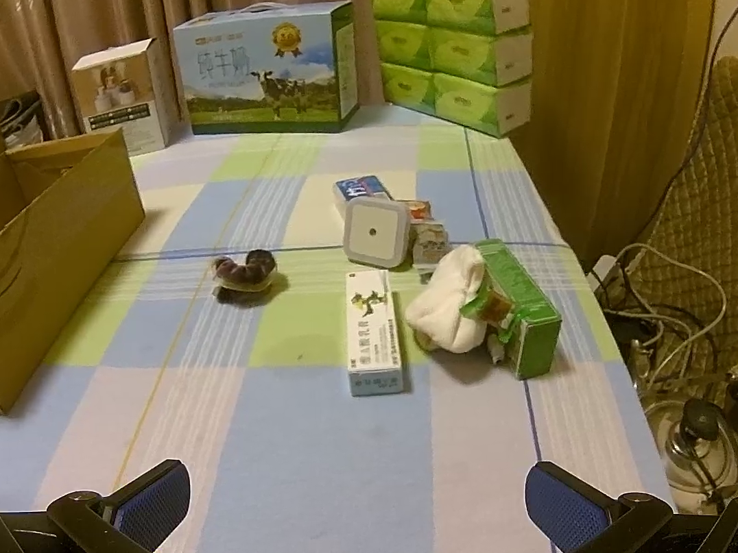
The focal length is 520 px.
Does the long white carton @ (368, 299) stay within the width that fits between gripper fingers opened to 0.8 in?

Nope.

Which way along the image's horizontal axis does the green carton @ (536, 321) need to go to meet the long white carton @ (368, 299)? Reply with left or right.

Left.

